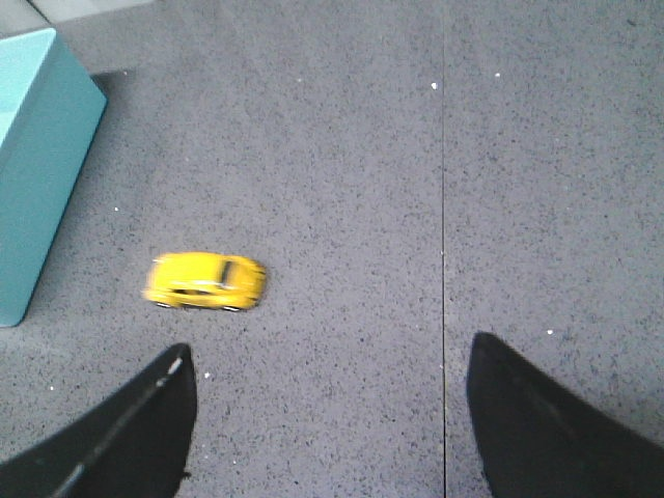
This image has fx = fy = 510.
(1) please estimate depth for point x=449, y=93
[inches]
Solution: 19.2 in
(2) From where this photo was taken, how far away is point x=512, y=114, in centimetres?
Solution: 45.7 cm
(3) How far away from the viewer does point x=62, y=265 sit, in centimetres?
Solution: 53.0 cm
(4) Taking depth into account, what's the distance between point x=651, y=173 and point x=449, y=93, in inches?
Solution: 7.3 in
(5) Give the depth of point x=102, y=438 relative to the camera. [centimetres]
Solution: 7.6 cm
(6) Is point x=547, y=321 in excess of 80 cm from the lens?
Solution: No
